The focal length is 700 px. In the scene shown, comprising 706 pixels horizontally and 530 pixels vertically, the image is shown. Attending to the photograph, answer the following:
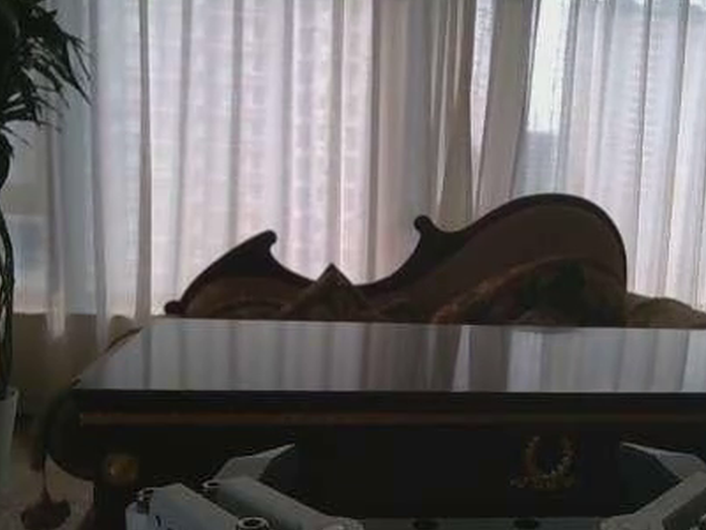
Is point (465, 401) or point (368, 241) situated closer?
point (465, 401)

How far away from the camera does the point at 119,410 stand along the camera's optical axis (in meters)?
0.827

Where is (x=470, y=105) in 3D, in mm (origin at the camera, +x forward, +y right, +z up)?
(3141, 533, 721)

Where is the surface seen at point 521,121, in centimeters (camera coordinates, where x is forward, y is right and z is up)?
(319.3, 78.1, 66.6)

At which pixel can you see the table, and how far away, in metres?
(458, 359), 1.033 metres

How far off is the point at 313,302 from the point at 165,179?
3.845ft

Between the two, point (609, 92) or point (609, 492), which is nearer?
point (609, 492)

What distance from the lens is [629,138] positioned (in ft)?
10.650

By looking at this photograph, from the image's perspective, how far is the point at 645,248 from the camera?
10.836 ft

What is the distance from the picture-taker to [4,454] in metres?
2.373

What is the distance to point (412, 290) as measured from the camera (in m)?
2.544

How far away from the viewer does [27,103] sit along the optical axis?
2362 millimetres

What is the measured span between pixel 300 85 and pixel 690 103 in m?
1.860

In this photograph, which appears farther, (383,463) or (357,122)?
(357,122)

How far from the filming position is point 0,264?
236.9cm

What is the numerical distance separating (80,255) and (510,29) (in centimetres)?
213.2

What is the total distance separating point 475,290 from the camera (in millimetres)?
2410

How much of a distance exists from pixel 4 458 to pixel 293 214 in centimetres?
144.7
